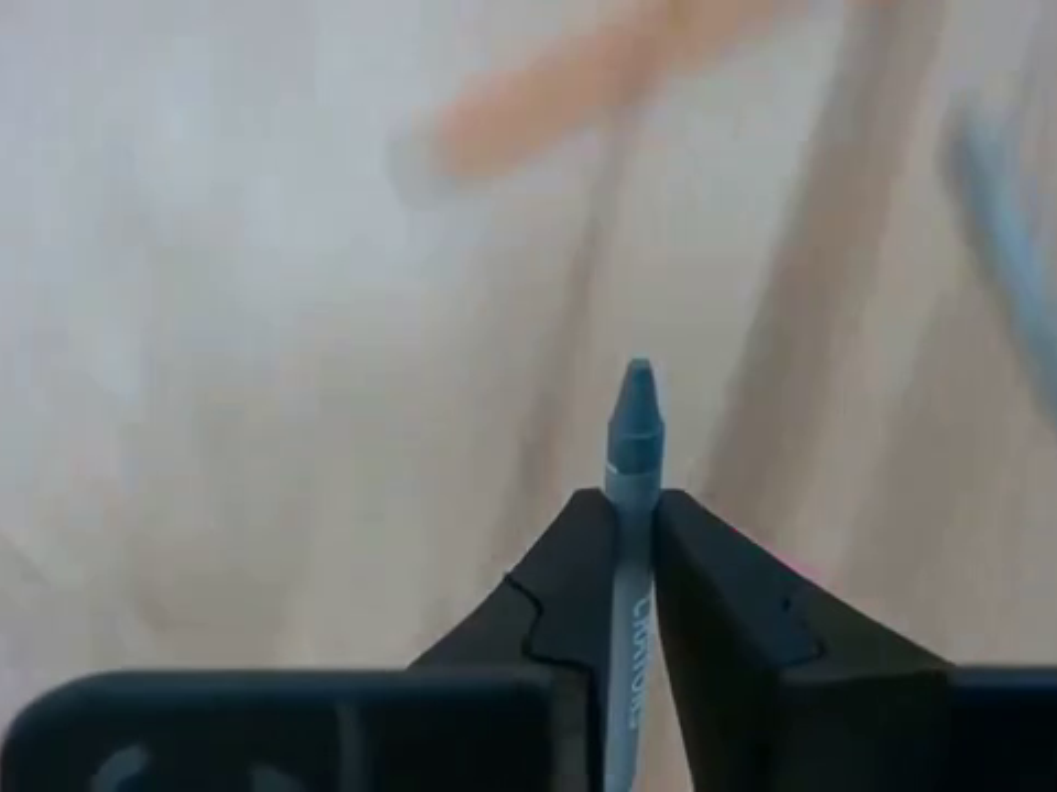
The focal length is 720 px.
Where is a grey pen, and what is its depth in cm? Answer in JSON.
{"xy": [985, 166], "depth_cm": 17.9}
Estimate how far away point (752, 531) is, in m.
0.19
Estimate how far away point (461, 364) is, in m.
0.17
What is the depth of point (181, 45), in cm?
15.8
